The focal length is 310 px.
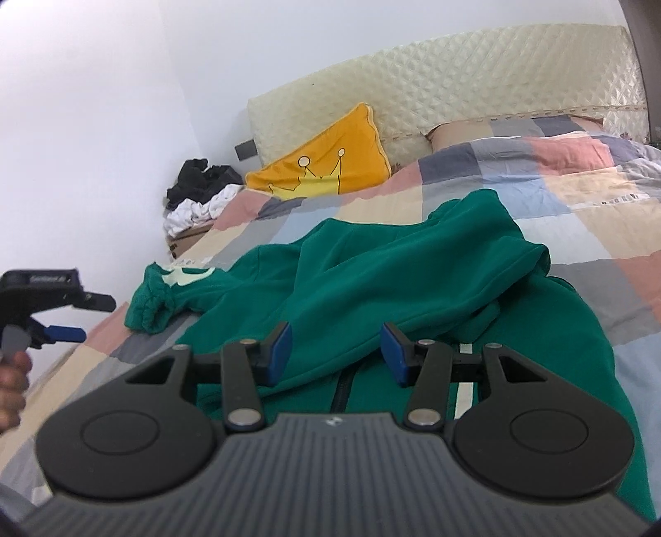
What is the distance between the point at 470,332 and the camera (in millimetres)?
275

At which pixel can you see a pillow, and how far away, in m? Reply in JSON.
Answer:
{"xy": [517, 128], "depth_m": 0.816}

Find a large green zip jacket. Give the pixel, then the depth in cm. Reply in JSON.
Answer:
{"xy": [371, 280], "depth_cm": 32.2}

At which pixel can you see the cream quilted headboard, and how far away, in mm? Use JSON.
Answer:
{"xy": [454, 82], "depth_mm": 943}

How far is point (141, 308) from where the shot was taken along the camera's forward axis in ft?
1.66

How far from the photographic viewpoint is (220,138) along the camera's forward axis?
5.053ft

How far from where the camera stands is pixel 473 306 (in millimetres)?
268

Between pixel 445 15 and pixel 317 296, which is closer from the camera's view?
pixel 317 296

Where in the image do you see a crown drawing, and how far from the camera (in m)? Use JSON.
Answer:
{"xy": [322, 186], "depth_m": 1.048}

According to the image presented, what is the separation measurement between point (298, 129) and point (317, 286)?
3.499 feet

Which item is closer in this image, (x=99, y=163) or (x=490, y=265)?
(x=490, y=265)

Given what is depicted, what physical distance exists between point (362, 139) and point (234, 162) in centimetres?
85.2

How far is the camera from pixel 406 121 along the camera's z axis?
107.0 centimetres

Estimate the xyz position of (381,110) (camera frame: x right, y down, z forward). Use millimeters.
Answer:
(170, -566, 1089)

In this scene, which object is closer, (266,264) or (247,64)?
(266,264)

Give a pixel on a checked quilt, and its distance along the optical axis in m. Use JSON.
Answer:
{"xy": [578, 198], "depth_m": 0.512}

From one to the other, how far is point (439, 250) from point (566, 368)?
0.634 feet

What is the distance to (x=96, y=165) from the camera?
1.04 m

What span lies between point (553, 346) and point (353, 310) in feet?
0.66

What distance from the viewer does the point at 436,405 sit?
0.06 m

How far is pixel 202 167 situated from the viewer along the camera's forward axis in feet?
4.88

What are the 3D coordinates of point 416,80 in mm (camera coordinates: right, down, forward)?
(300, -663, 996)
